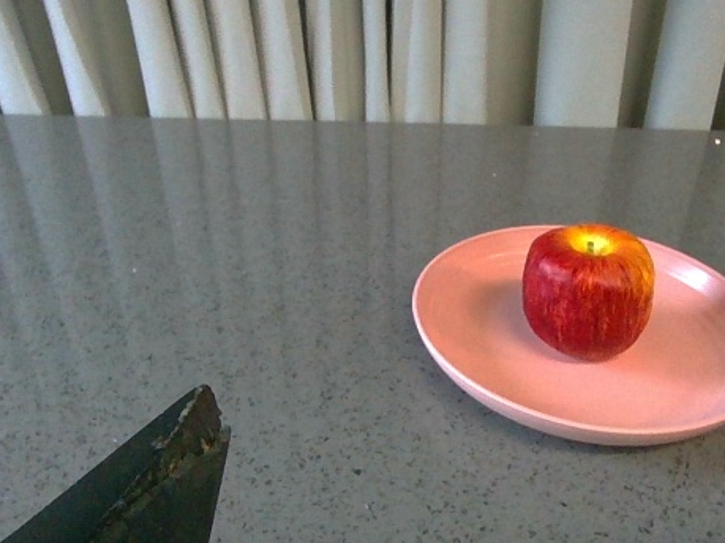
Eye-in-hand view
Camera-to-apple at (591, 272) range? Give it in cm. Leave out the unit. 31.2
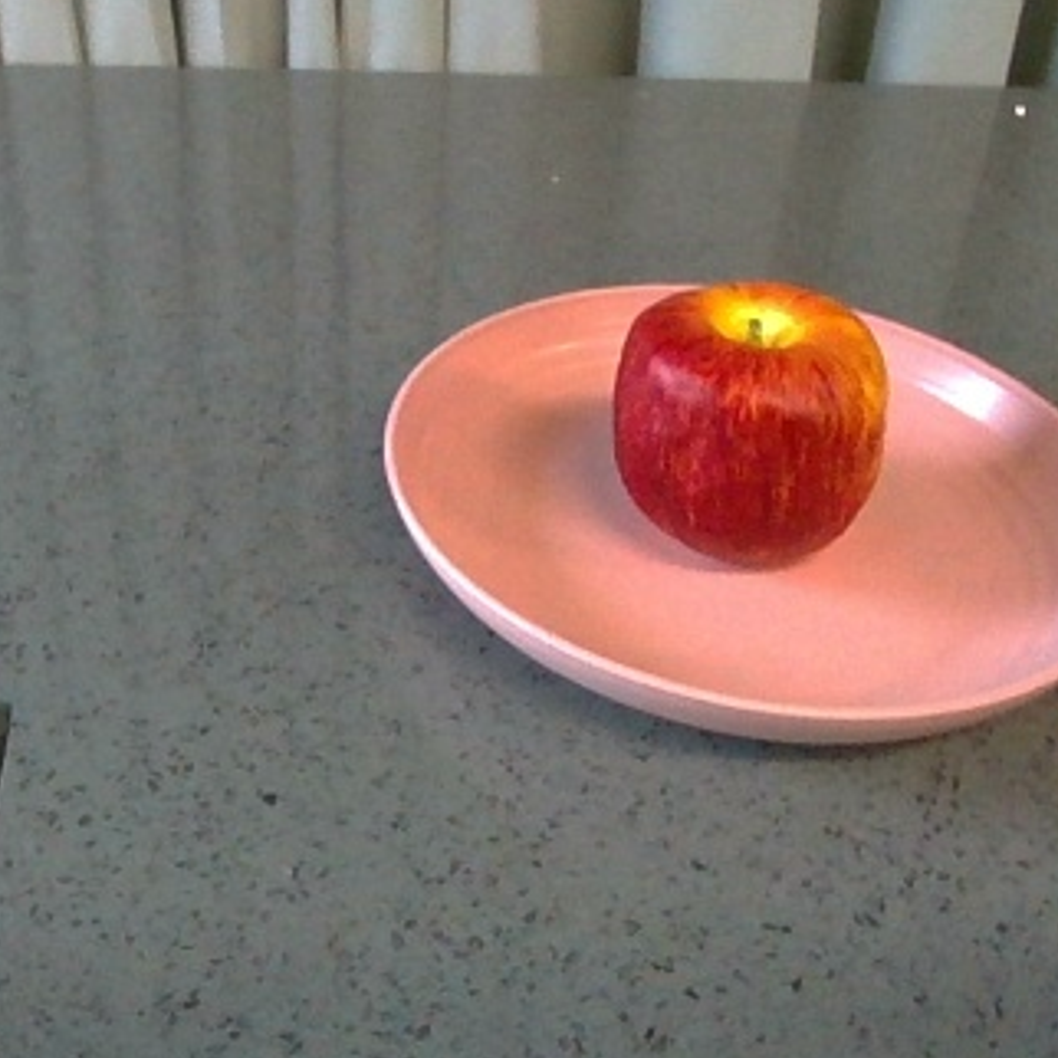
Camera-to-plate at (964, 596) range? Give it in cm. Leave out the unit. 33.7
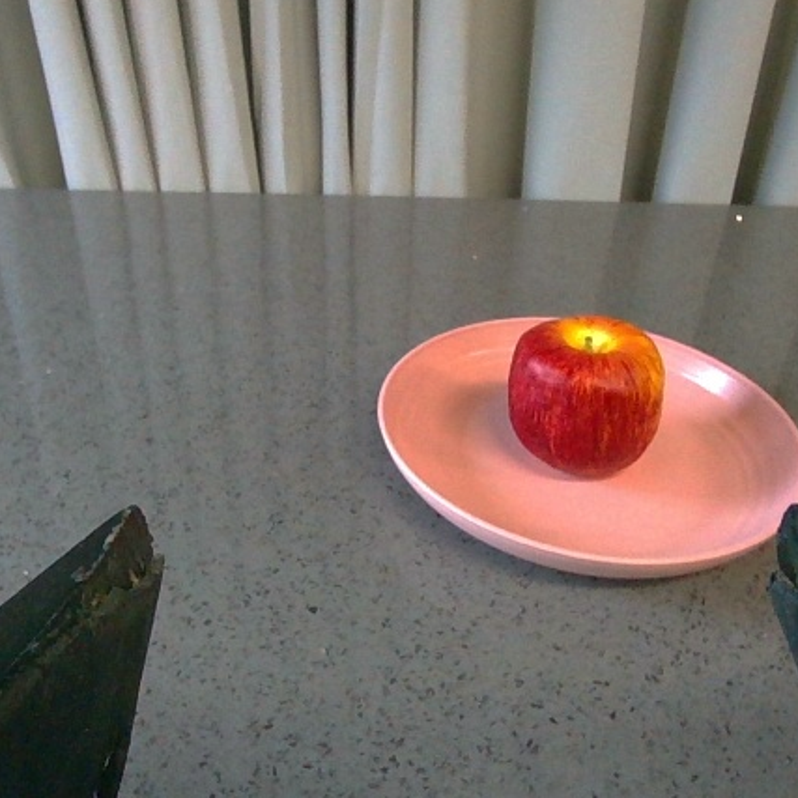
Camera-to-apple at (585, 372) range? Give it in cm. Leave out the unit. 31.1
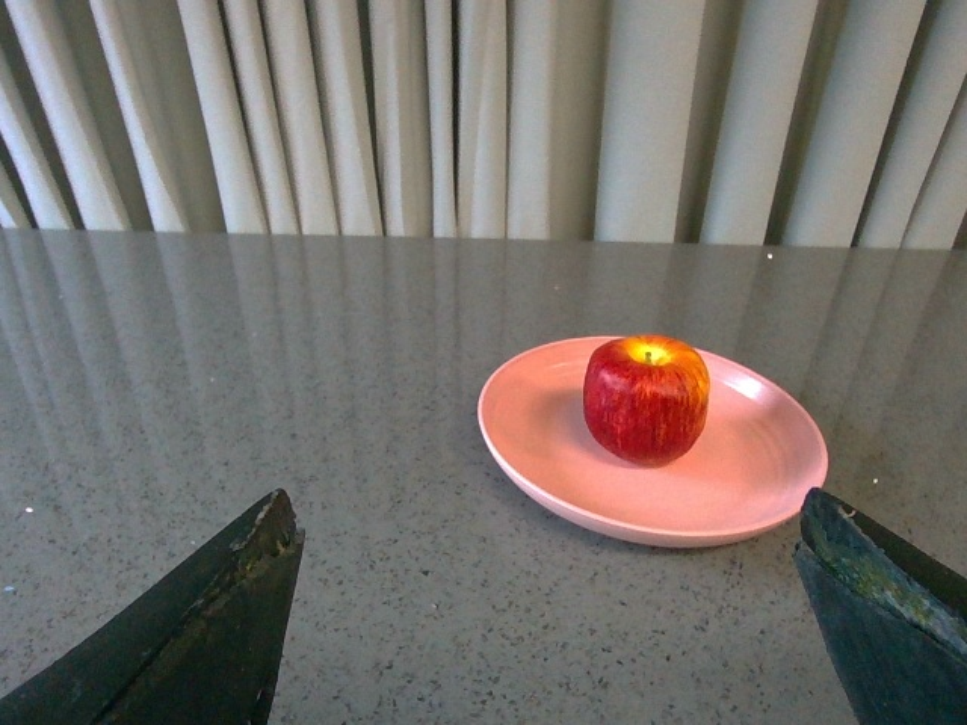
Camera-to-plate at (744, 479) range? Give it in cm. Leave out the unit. 33.6
